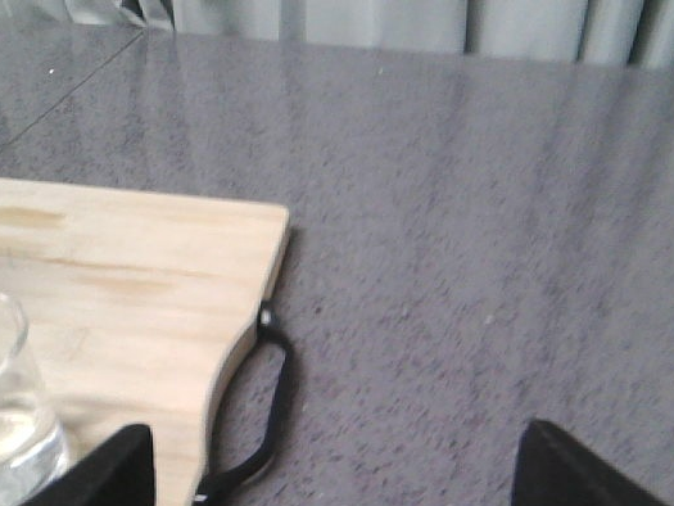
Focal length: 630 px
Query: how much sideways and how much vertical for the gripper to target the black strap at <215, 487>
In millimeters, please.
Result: 45 mm to the left / 68 mm down
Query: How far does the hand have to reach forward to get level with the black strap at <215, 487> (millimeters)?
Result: approximately 82 mm
